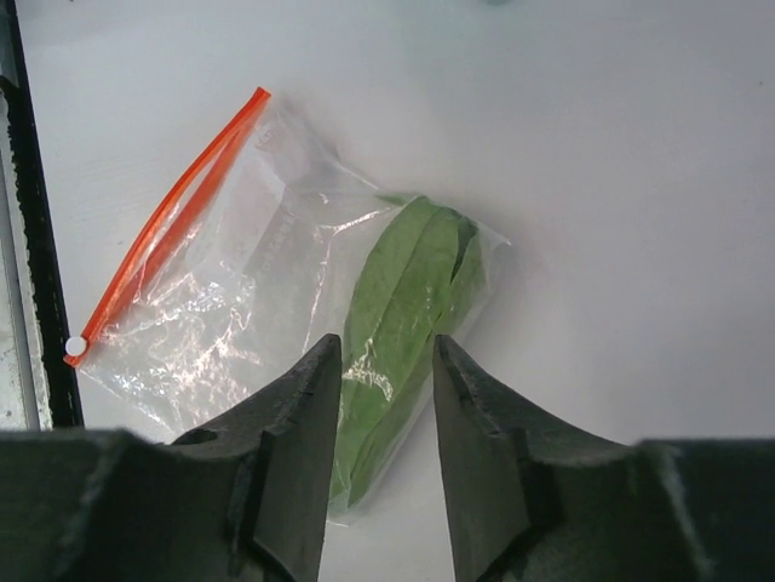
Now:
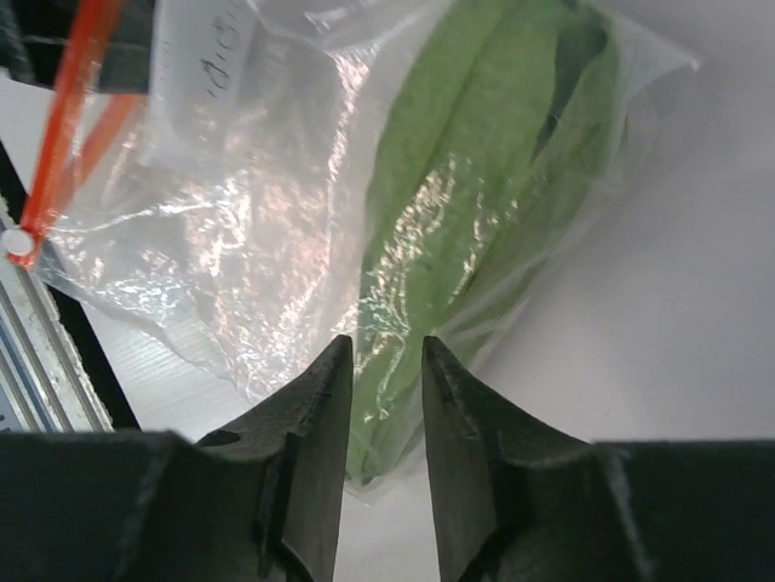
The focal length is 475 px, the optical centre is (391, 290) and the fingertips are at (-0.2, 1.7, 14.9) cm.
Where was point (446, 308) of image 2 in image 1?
[408, 361]
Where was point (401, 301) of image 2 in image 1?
[381, 357]
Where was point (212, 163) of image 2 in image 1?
[237, 279]
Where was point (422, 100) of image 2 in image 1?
[390, 250]
